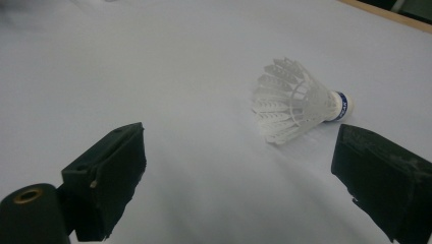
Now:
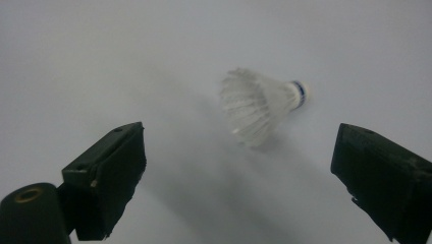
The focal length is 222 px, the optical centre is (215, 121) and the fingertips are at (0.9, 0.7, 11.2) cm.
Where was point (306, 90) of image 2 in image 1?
[348, 103]
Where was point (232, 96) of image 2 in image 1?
[267, 97]
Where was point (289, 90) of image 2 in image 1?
[332, 99]
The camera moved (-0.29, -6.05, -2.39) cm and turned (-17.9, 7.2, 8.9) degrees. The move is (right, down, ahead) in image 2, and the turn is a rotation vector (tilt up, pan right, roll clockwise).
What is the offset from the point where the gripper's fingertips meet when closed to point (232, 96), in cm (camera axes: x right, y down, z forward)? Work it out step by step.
Same point in image 1: (267, 97)
Lens distortion: small
Corrected for the turn = (267, 97) rotated by (17.9, -7.2, -8.9) degrees = (231, 17)
Disparity in y = 17 - 96 = -79 px
Pixels from centre = 17 - 121 = -104 px
Depth = (focal length * move down - pixels from centre * move ahead) / disparity = (222 * (-6.05) - (-104) * (-2.39)) / (-79) = (-1343.1 - 248.56) / (-79) = -1591.66 / (-79) = 20.1 cm
Right of the camera = (x - centre x) * depth / focal length = (232 - 215) * 20.1 / 222 = 1.5 cm
Down from the camera = (y - centre y) * depth / focal length = (96 - 121) * 20.1 / 222 = -2.3 cm
From the fingertips = (right, down, depth) - fingertips = (1.5, -2.3, 20.1) - (0.9, 0.7, 11.2) = (0.6, -3.0, 8.9) cm
Between the fingers? no
